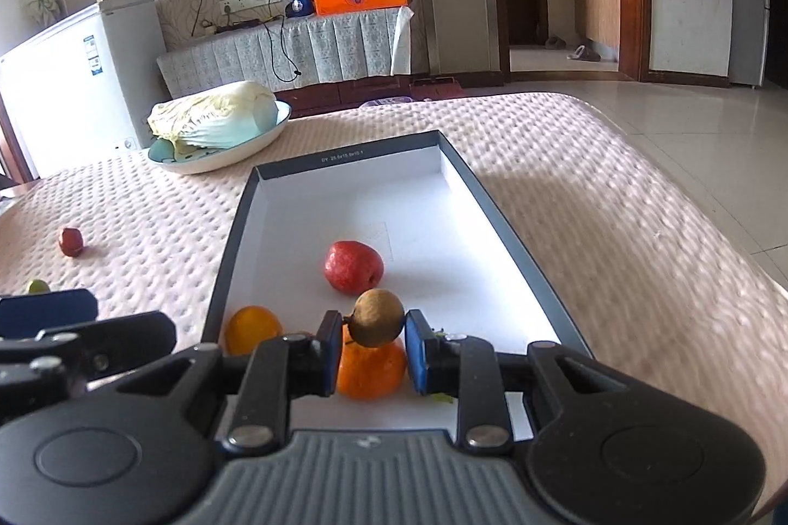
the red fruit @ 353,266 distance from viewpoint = 24 cm.
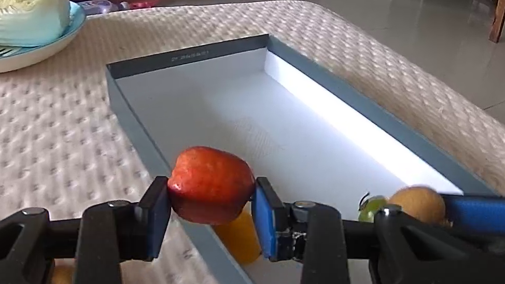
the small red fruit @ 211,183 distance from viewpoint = 14 cm.
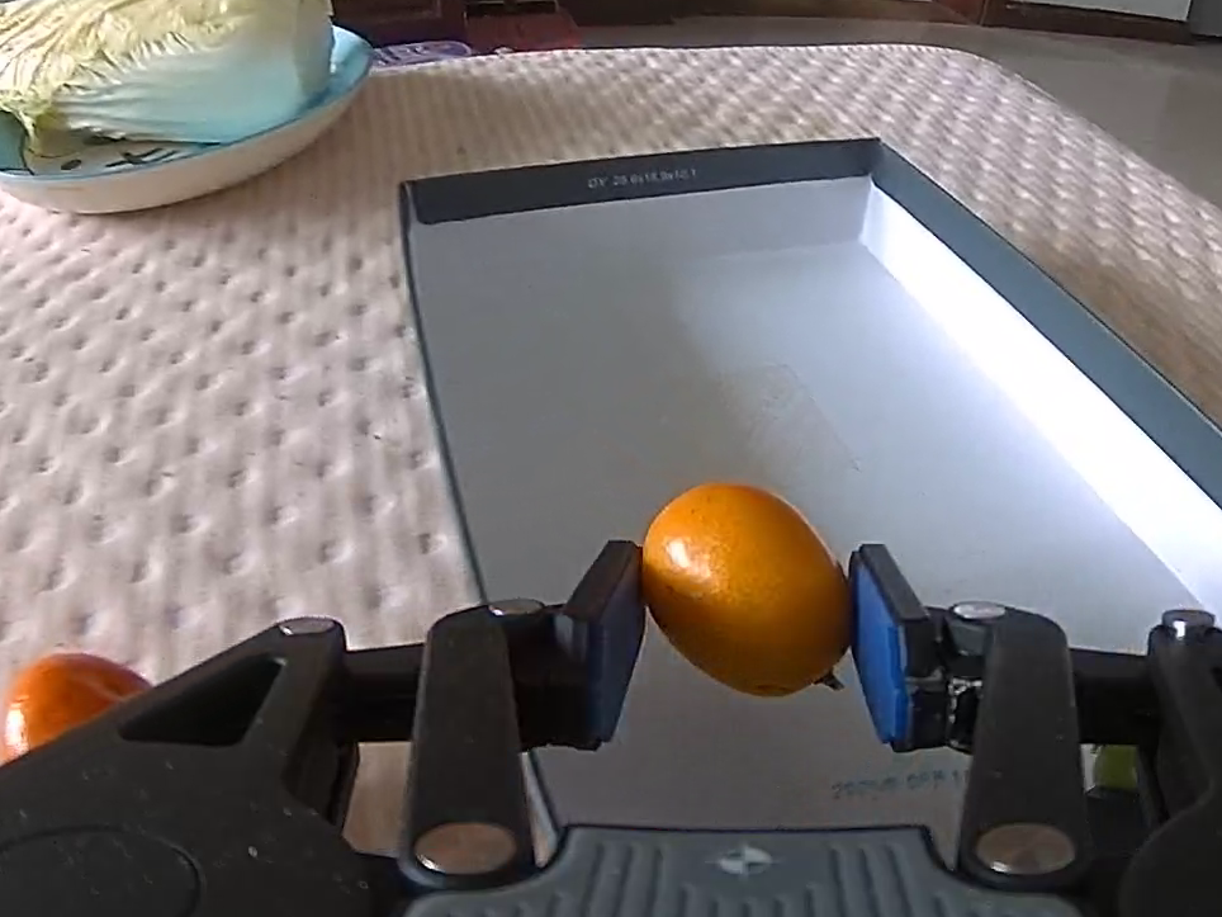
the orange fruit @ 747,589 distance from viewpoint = 14 cm.
